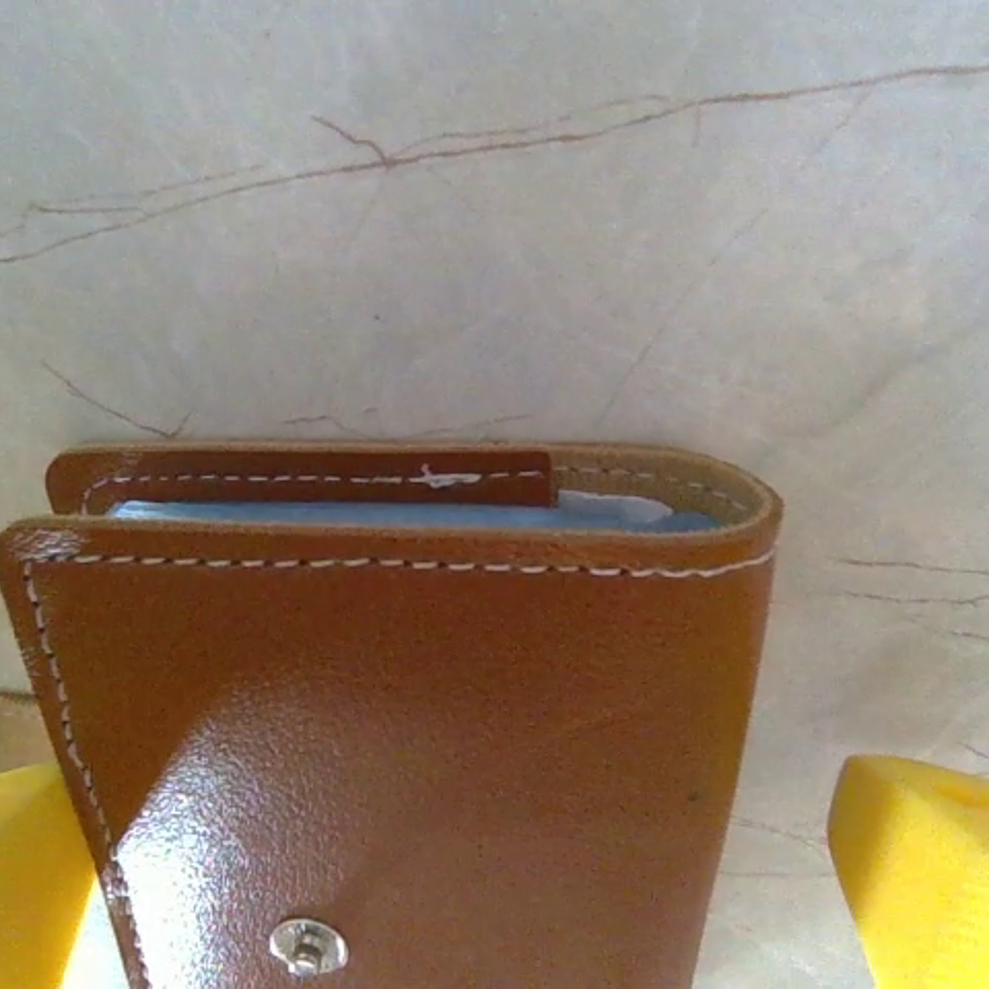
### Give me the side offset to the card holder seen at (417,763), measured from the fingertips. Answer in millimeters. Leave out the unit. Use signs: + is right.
-5

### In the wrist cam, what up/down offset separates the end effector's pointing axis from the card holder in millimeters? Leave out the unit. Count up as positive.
13

